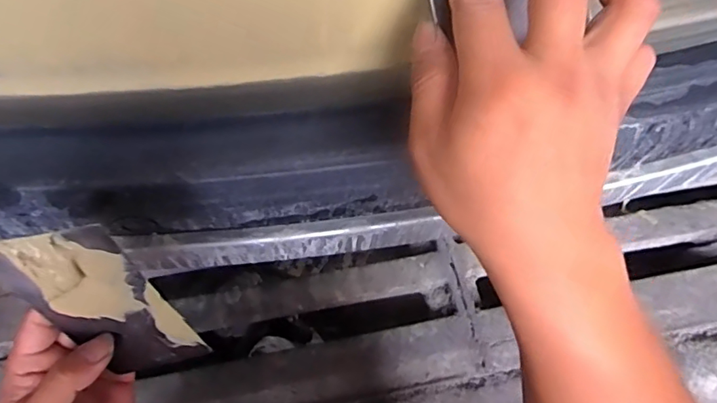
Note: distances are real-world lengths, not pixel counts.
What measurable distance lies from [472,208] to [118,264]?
187 millimetres

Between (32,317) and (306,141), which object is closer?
(32,317)

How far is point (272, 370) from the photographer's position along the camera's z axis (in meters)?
0.880

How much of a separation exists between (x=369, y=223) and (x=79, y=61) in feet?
0.829

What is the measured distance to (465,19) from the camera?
205mm

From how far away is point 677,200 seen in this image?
1111 mm

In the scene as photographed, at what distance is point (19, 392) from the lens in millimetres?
282

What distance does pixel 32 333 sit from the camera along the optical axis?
289 mm

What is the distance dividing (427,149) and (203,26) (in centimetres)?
13.8

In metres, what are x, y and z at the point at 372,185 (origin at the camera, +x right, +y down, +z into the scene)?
(0.009, -0.012, 0.364)

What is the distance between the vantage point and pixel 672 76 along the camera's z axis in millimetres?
386

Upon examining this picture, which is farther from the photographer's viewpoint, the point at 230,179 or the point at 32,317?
the point at 230,179

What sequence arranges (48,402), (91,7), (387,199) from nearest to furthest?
(91,7)
(48,402)
(387,199)

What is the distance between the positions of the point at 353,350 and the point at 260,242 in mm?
534

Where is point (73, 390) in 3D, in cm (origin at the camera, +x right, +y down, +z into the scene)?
(-16.3, 10.8, 27.9)

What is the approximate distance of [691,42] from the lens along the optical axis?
0.378 metres

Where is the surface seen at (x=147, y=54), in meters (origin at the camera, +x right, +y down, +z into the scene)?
(-0.120, -0.084, 0.274)

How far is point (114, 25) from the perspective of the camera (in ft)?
0.838

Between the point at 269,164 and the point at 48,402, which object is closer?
the point at 48,402

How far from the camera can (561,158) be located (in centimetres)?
20.8

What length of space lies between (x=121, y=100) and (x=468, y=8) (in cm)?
22.2

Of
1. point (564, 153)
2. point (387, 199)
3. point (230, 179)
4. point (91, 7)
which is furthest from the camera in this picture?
point (387, 199)

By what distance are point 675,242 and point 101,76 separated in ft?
3.622
